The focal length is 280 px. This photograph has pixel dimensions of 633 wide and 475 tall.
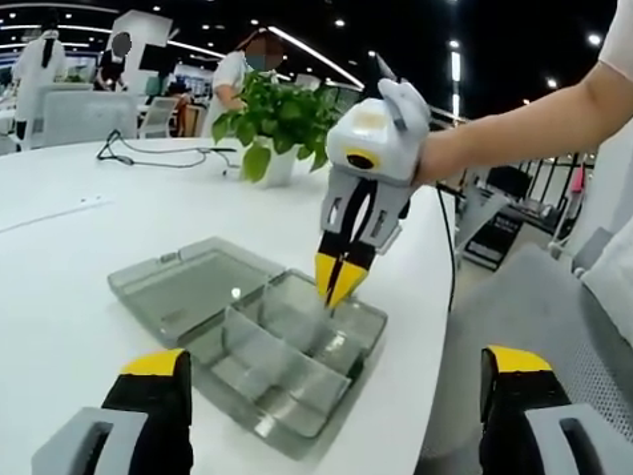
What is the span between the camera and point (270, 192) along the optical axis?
2.287ft

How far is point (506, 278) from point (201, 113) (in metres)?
4.703

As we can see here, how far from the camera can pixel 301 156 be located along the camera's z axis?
84.8cm

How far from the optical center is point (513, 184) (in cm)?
281.2

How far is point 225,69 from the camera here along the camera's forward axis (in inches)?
50.74

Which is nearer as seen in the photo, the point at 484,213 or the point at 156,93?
the point at 484,213

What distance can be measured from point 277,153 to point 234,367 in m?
0.568

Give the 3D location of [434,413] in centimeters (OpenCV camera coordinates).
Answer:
(11.4, 17.7, 22.2)

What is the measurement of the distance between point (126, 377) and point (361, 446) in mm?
179

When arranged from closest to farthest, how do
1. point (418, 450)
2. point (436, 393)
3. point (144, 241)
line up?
point (418, 450) → point (436, 393) → point (144, 241)

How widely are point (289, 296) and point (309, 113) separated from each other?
50.5cm

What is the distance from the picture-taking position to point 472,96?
428.7 centimetres

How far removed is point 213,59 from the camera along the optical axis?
4.460 m

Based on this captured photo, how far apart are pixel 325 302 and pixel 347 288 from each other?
0.027 meters

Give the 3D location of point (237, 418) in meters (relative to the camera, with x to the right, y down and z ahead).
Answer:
(-0.061, 0.135, 0.172)

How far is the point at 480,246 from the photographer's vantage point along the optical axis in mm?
2654

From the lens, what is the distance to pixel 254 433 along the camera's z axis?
16.5cm

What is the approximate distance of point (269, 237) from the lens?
18.27 inches

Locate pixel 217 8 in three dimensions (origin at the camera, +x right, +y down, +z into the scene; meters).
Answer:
(-1.827, -3.978, 3.469)

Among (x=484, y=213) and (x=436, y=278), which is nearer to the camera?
(x=436, y=278)

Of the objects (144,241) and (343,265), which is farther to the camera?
(144,241)

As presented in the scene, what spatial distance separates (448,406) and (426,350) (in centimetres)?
7.9

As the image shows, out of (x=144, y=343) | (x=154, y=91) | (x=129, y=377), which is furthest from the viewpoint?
(x=154, y=91)
